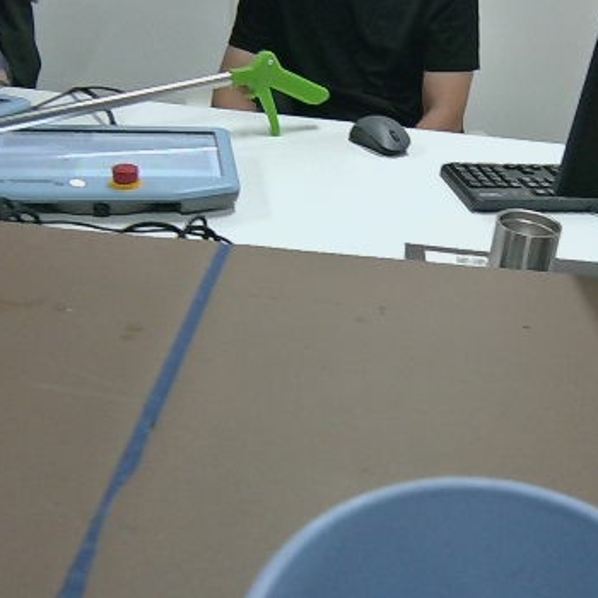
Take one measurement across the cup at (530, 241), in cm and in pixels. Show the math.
Actual size ≈ 5.1 cm
Endpoints: (494, 235), (555, 246)
Size in the image = √((555 - 494)² + (246 - 235)²) = 62 px
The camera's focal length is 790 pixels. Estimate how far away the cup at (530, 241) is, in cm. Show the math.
Depth = focal length · actual size / size in the image = 790 · 5.1 / 62 = 65.0 cm
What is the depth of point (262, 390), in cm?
45.2
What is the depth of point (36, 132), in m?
0.98
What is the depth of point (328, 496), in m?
0.38
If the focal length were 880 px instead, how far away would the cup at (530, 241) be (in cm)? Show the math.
Depth = focal length · actual size / size in the image = 880 · 5.1 / 62 = 72.4 cm
